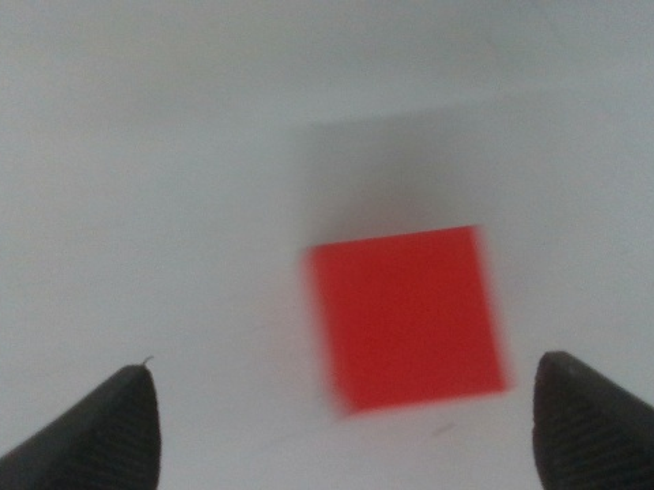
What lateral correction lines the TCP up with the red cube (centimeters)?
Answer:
2cm to the right
